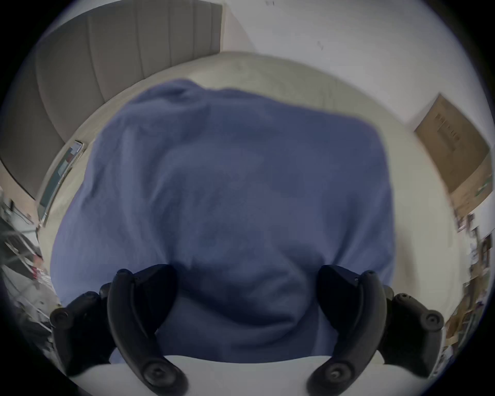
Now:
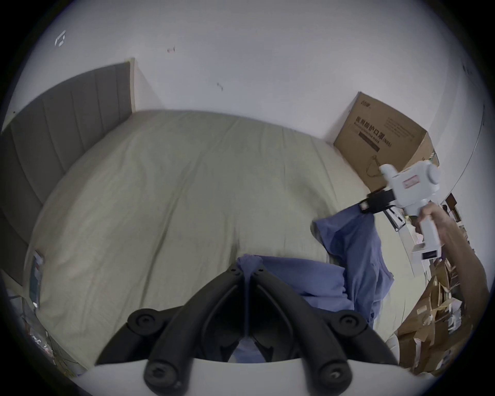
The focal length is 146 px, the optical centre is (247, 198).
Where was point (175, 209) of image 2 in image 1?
[330, 114]
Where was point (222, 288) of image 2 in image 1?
on the gripper
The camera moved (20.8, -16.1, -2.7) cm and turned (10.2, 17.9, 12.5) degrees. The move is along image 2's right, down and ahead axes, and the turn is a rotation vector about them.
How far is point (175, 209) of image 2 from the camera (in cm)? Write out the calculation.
Match in image 1: (330, 114)
Lens distortion: too large to triangulate
Depth: about 30.3 cm
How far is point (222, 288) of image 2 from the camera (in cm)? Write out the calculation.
Match in image 1: it moves with the camera, so can't triangulate
Depth: about 7.4 cm
